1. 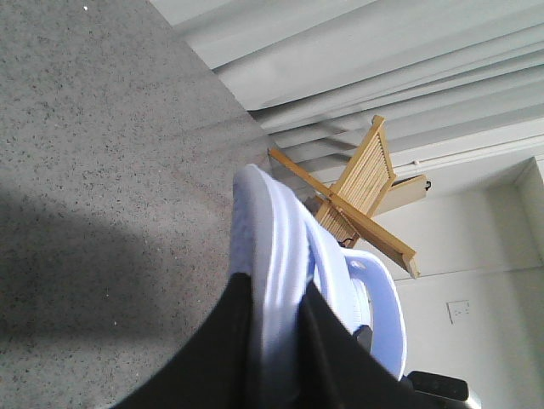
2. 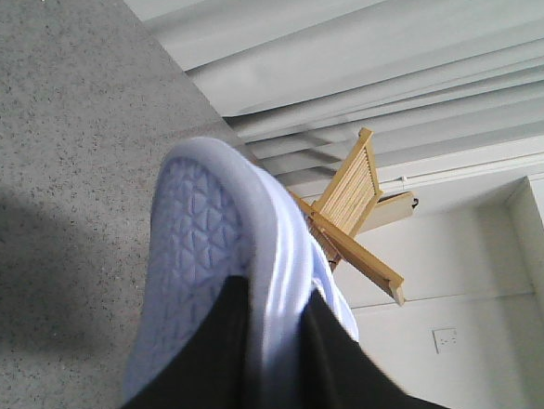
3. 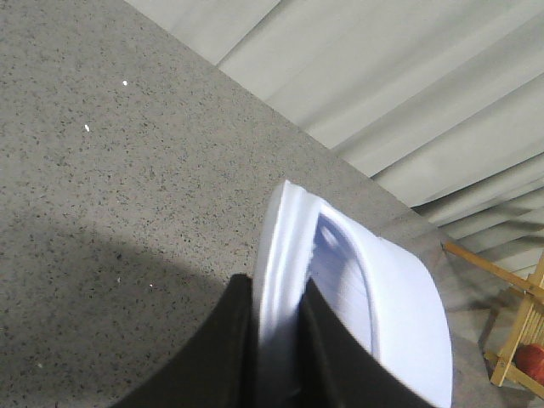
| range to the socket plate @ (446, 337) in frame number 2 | 1.705m |
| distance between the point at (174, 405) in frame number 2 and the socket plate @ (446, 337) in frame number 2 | 1.823m |
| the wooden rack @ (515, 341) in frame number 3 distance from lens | 0.778m |
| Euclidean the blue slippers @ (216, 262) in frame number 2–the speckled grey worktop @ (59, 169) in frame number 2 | 0.326m |
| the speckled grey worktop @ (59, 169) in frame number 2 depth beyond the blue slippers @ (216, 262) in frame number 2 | 0.275m |
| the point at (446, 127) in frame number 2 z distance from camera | 1.053m |
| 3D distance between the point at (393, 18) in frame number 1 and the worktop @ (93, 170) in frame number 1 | 0.539m |
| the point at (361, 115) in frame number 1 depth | 1.018m |
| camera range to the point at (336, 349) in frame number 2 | 0.084m |
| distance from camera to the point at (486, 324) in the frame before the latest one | 1.679m |
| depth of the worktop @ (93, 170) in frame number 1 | 0.401m |
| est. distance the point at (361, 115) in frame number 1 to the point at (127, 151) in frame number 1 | 0.684m |
